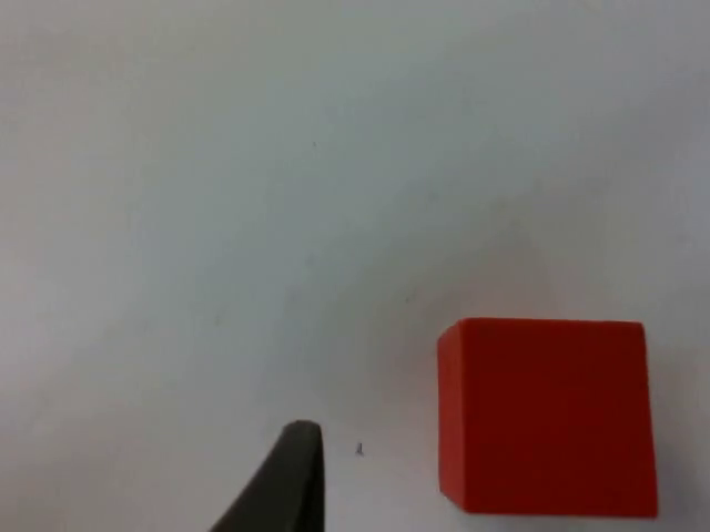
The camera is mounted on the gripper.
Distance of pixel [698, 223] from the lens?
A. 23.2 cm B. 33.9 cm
A.
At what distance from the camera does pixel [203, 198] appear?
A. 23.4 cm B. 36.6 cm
A.
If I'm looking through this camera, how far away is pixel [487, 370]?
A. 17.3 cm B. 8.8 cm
A.
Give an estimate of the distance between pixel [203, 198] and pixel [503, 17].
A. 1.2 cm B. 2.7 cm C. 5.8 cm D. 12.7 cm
D.
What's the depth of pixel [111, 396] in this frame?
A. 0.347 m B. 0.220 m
B.
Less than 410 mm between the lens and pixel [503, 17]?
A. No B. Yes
B.
